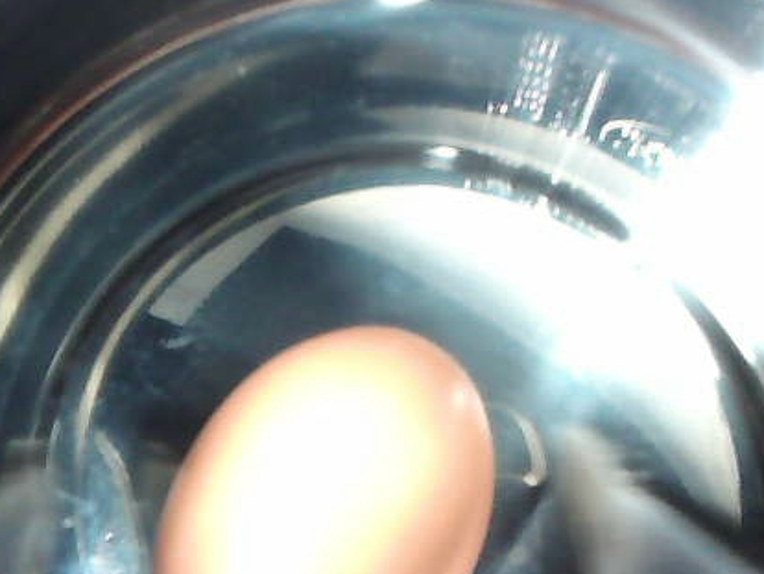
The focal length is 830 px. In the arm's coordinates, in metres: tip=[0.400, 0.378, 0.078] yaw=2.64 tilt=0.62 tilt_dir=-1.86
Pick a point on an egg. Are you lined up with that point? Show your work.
Egg: at (329, 517)
Spot straight below the gripper: (314, 464)
Gap right in the picture: about 0.007 m
Gap up in the picture: about -0.008 m
Picture right, in the arm's axes = (cos(yaw), sin(yaw)) = (cos(2.64), sin(2.64)) = (-0.877, 0.481)
Picture up, in the arm's axes = (-sin(yaw), cos(yaw)) = (-0.481, -0.877)
Move = gap right * picture right + gap up * picture up = 0.007 * (-0.877, 0.481) + (-0.008) * (-0.481, -0.877) = (-0.002, 0.010) m
Target = tip + move = (0.400, 0.378) + (-0.002, 0.010) = (0.398, 0.388) m
Length of the move = sqrt((-0.002)^2 + 0.010^2) = 0.010 m
Lined up (within 0.02 m)? 0.010 < 0.02, so yes
